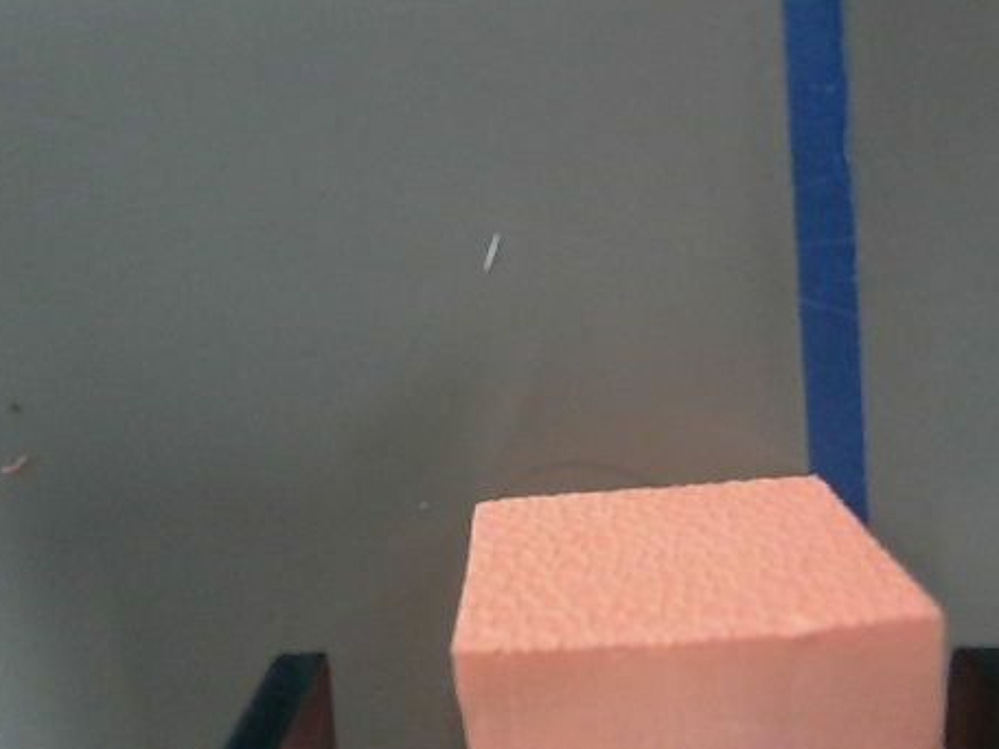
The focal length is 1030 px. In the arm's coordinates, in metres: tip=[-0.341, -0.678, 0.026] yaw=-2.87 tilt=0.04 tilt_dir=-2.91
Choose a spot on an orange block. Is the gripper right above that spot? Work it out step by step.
Orange block: at (699, 671)
Where the gripper would land: (637, 676)
Gap right in the image ≈ 0.004 m
Gap up in the image ≈ 0.019 m
Image right, in the arm's axes = (cos(yaw), sin(yaw)) = (cos(-2.87), sin(-2.87)) = (-0.963, -0.268)
Image up, in the arm's axes = (-sin(yaw), cos(yaw)) = (0.268, -0.963)
Move = gap right × image right + gap up × image up = 0.004 × (-0.963, -0.268) + 0.019 × (0.268, -0.963) = (0.001, -0.019) m
Goal = tip + move = (-0.341, -0.678) + (0.001, -0.019) = (-0.340, -0.697) m
Length of the move = √(0.001² + (-0.019)²) = 0.019 m
Lined up (within 0.02 m)? 0.019 < 0.02, so yes
